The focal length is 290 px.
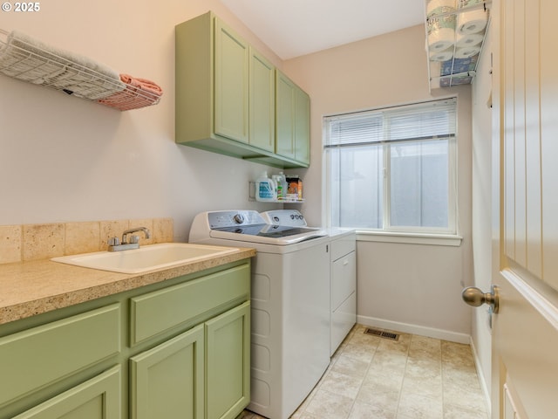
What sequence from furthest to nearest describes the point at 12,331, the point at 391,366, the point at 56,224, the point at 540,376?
the point at 391,366, the point at 56,224, the point at 12,331, the point at 540,376

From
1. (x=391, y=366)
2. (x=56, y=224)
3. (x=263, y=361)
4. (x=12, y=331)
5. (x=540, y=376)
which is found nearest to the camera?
(x=540, y=376)

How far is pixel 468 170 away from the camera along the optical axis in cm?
243

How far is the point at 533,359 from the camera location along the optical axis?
0.44 metres

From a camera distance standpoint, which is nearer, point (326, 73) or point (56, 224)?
point (56, 224)

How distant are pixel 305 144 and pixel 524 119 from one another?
2.52 metres

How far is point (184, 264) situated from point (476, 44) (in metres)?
2.06

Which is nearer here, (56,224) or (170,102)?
(56,224)

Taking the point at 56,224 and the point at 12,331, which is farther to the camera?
the point at 56,224

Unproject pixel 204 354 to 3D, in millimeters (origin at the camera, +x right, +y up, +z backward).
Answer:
(-328, -638, -1279)

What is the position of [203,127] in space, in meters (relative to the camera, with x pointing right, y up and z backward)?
(-0.46, 0.50, -1.78)

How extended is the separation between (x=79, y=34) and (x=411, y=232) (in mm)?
2750

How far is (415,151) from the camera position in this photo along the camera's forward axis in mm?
2703

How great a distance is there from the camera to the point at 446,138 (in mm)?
2568

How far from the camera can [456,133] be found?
2504 millimetres

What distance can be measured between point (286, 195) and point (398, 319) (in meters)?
1.55

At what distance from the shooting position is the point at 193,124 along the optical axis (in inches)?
71.6

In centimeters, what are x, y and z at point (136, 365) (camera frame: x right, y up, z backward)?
(-48, -52, -98)

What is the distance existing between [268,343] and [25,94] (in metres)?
1.61

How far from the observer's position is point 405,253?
2.65m

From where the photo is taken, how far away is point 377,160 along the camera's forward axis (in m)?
2.87

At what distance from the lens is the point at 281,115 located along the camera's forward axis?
8.14 feet

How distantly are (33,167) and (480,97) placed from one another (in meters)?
2.58
